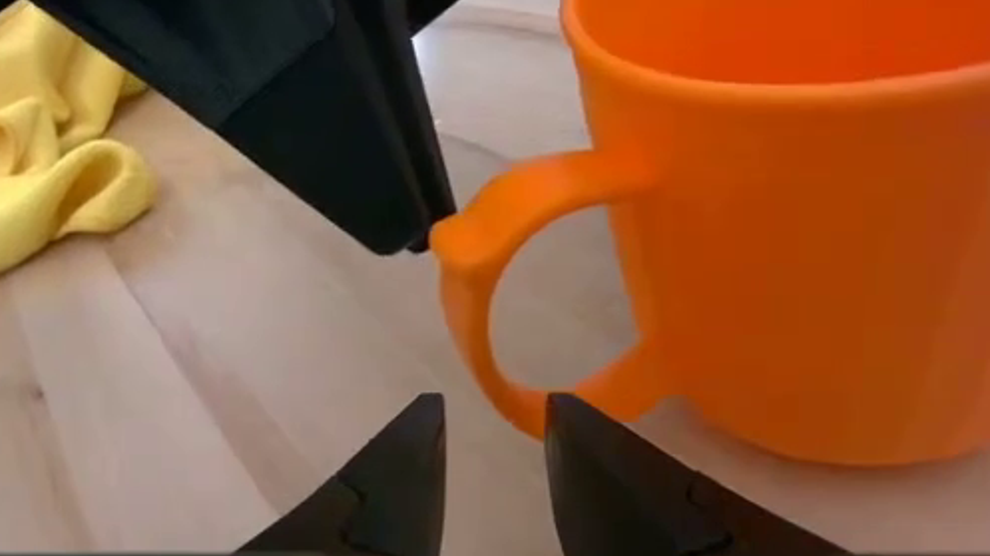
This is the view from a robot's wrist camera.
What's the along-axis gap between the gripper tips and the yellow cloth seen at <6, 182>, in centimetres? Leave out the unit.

24.1

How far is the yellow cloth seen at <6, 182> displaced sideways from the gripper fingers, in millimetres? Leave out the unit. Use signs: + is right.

-238

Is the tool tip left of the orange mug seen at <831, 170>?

yes

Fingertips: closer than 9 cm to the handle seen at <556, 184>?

yes

